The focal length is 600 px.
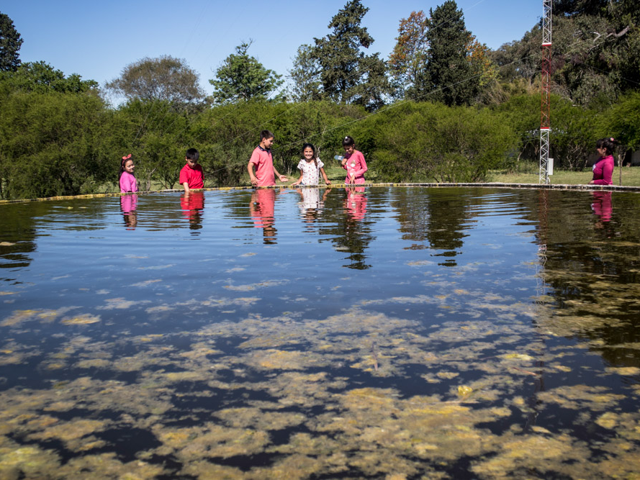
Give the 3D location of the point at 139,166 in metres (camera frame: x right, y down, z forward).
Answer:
(-8.98, -3.65, 29.57)

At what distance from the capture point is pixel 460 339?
2.85 m

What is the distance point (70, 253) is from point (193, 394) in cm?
394

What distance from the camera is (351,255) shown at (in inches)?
207

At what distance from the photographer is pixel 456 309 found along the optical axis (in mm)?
3371

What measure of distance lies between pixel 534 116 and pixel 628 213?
102 ft

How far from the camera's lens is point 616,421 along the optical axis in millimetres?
1988

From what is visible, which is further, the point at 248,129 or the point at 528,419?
the point at 248,129

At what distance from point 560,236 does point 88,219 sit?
22.3ft

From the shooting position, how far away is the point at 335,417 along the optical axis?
2065 millimetres

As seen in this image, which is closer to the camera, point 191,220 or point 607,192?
point 191,220

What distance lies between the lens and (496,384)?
2299mm

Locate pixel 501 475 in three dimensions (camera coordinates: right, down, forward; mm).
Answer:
(517, 671, 1699)

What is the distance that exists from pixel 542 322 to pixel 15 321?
2833mm

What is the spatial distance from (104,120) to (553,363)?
2732cm

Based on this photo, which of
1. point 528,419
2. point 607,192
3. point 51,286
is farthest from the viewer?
point 607,192

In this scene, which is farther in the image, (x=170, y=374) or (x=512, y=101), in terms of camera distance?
(x=512, y=101)

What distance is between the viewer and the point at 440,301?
3.56 meters

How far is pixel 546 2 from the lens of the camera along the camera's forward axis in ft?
90.8

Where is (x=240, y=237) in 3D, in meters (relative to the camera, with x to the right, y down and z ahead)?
(-0.89, -0.02, 6.67)

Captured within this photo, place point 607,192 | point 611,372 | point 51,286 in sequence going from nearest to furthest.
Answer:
1. point 611,372
2. point 51,286
3. point 607,192

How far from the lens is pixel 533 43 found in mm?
63224

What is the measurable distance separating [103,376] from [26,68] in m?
57.1
